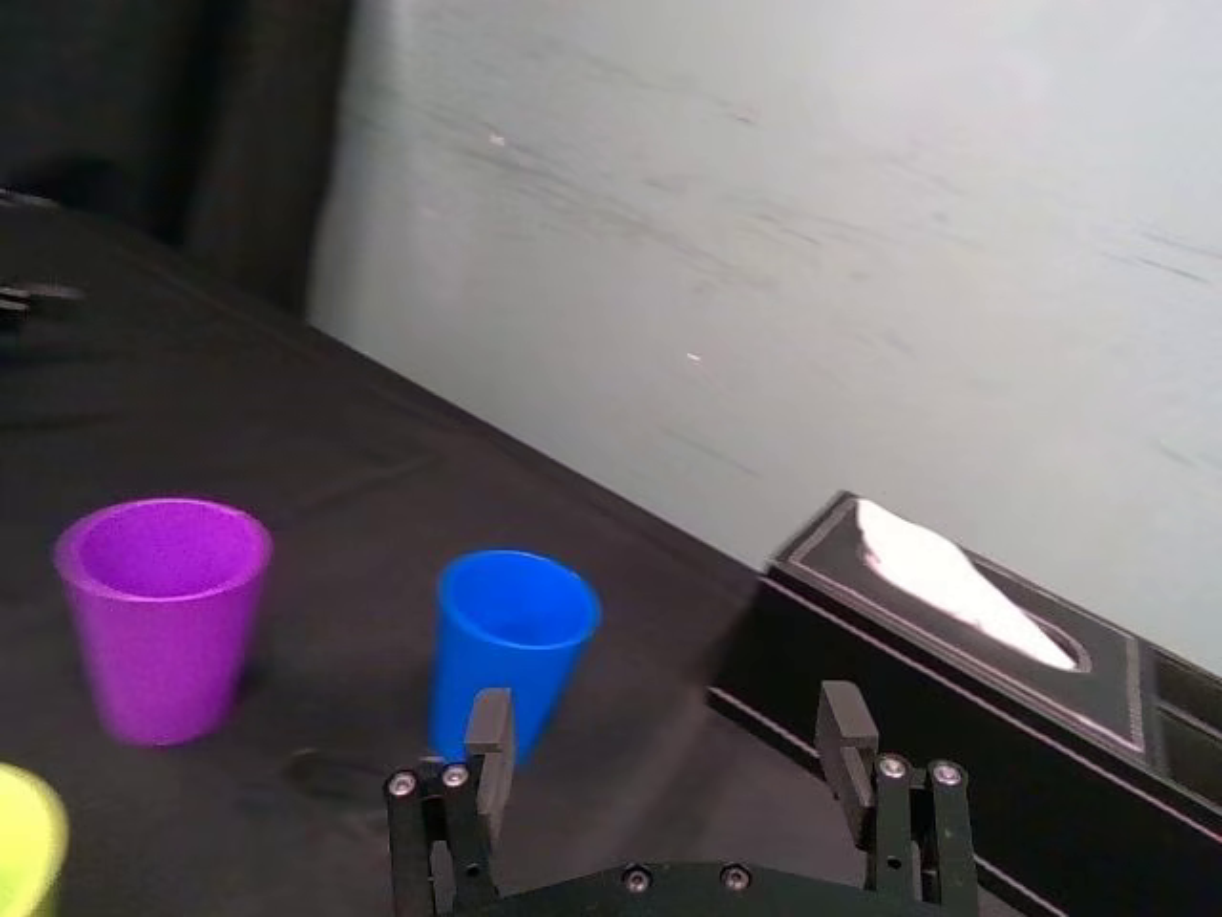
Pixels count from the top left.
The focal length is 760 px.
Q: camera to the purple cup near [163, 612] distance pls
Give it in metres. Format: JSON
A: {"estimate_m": 0.252}
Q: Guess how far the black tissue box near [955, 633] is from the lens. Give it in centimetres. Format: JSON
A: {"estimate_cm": 34.9}
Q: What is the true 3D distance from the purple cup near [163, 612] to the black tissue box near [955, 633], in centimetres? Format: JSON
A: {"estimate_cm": 32.7}
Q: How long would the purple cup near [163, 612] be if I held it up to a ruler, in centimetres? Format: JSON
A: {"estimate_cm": 9.5}
